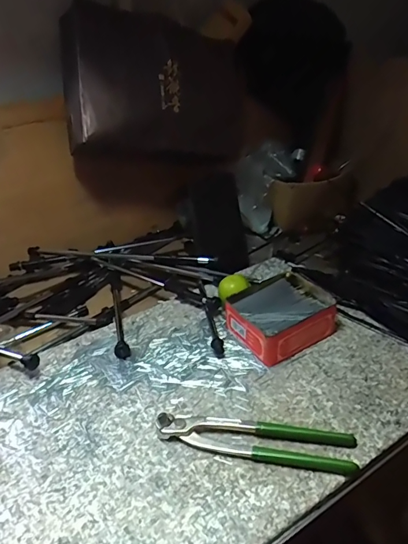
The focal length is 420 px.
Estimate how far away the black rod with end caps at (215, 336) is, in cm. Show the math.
Edges: (207, 299), (218, 358)
Actual span across the line of sight: about 8.0 cm
Span in pixels = sqrt((218 - 207)^2 + (358 - 299)^2) = 60 px
Depth = focal length * actual span / span in pixels = 420 * 8.0 / 60 = 56.0 cm
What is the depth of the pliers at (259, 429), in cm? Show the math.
Edges: (158, 433), (355, 463)
Actual span across the line of sight: about 20.1 cm
Span in pixels = sqrt((355 - 158)^2 + (463 - 433)^2) = 199 px
Depth = focal length * actual span / span in pixels = 420 * 20.1 / 199 = 42.4 cm
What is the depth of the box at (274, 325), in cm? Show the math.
Edges: (238, 340), (327, 293)
Actual span across the line of sight: about 13.6 cm
Span in pixels = sqrt((327 - 238)^2 + (340 - 293)^2) = 101 px
Depth = focal length * actual span / span in pixels = 420 * 13.6 / 101 = 56.6 cm
